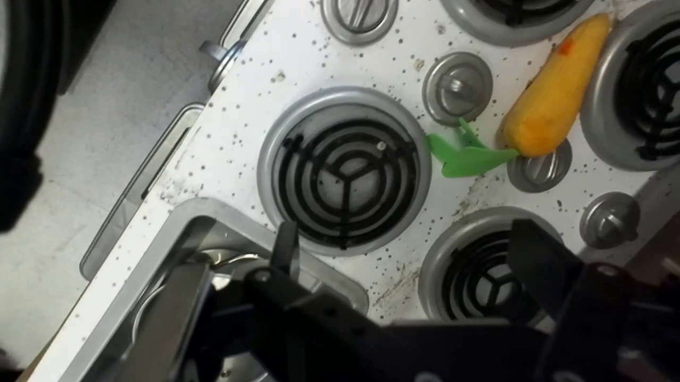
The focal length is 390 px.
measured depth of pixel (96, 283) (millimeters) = 314
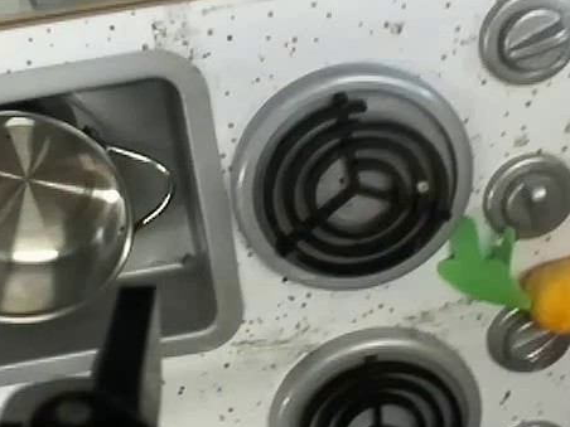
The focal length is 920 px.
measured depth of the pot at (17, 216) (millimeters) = 525
